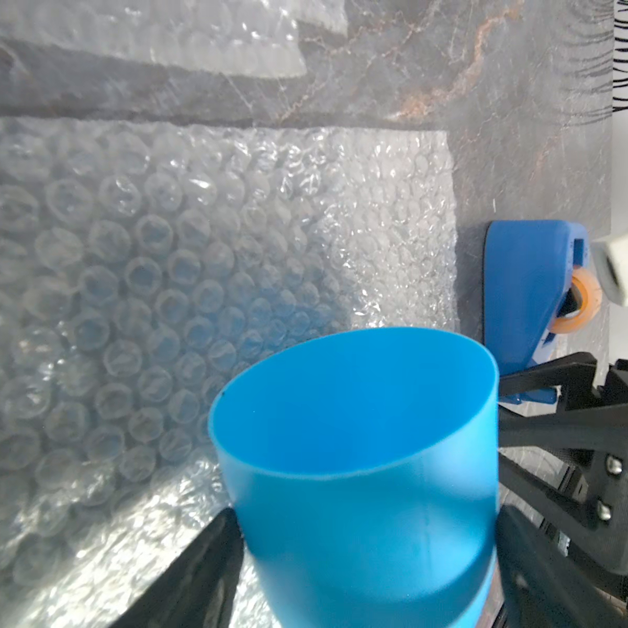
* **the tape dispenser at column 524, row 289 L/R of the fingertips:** right
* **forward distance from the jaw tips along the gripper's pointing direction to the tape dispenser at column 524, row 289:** 14.1 centimeters
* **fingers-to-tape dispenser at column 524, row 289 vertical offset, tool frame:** 0.4 centimeters up
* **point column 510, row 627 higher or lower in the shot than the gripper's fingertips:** lower
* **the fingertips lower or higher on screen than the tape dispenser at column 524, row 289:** lower
